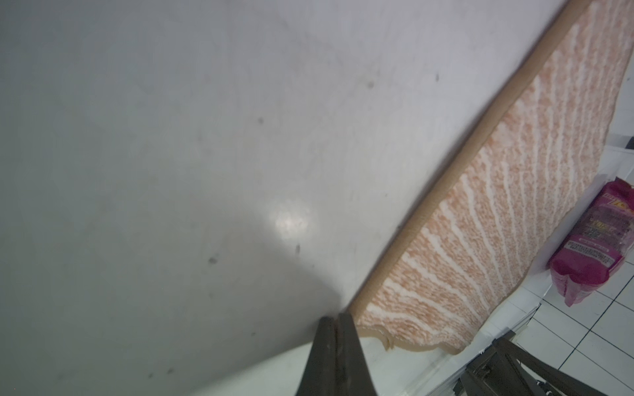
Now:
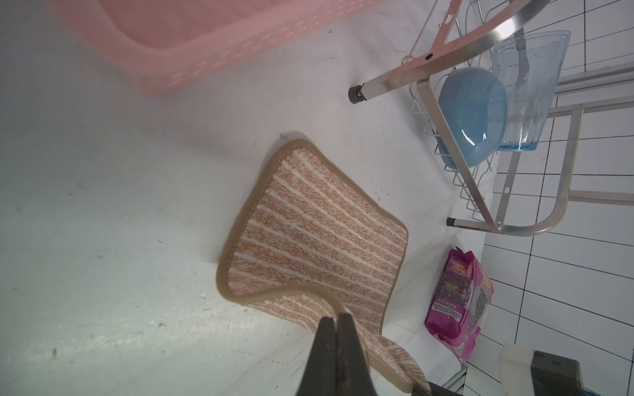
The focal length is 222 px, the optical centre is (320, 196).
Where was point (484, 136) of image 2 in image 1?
out of view
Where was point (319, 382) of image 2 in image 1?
on the gripper
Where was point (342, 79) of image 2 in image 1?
out of view
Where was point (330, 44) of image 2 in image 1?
out of view
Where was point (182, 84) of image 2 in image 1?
out of view
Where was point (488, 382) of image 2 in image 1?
[565, 319]
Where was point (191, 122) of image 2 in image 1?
out of view
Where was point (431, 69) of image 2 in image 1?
out of view
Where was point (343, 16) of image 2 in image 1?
out of view
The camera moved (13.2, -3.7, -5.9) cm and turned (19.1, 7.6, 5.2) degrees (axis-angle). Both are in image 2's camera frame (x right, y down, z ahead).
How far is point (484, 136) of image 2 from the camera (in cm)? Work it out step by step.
Match in image 1: out of view, so can't triangulate
Depth ≈ 24.5 cm
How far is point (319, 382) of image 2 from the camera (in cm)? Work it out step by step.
Match in image 1: it moves with the camera, so can't triangulate
Depth ≈ 6.1 cm
